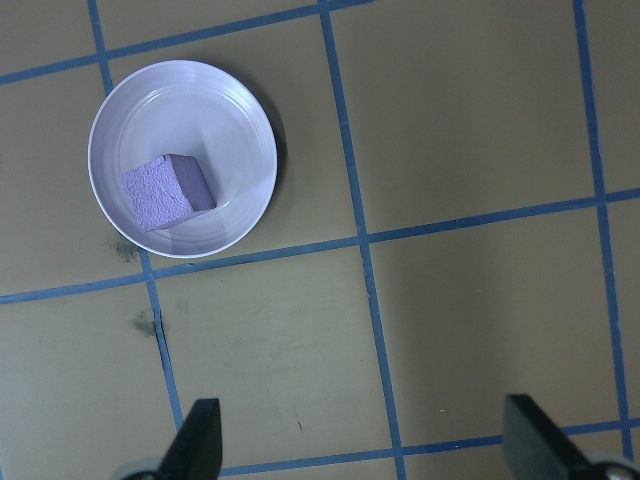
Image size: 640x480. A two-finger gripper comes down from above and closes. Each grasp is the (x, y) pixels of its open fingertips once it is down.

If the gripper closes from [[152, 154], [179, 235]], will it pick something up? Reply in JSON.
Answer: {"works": true}

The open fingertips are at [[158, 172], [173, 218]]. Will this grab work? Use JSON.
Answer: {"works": false, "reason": "too_narrow"}

